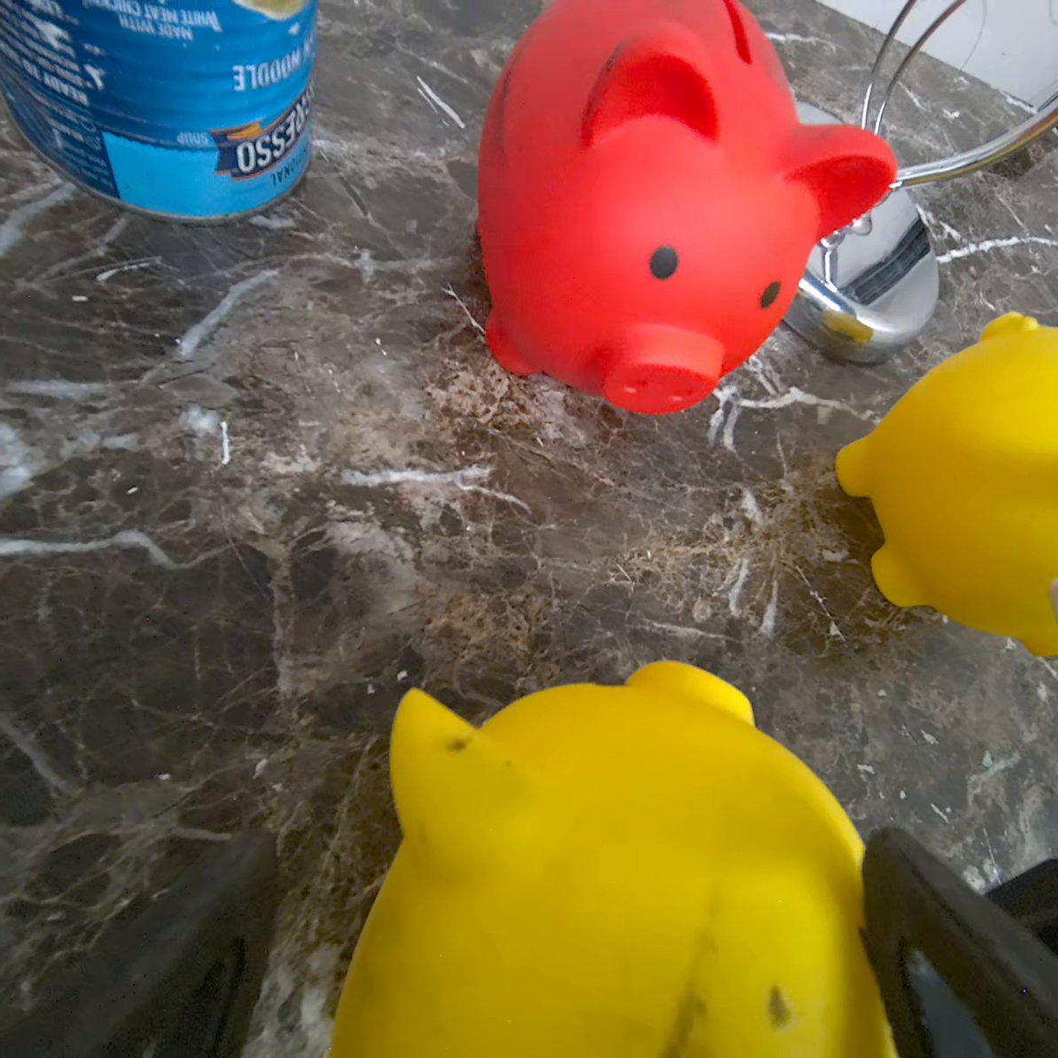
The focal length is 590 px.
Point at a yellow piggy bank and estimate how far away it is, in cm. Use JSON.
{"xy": [1028, 468], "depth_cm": 20.2}
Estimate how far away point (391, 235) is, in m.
0.215
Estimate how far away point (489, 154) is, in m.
0.180
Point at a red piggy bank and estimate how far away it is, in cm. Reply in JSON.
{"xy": [664, 192], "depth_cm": 14.3}
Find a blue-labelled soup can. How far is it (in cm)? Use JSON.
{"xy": [158, 97], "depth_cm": 14.9}
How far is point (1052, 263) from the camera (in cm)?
46.7
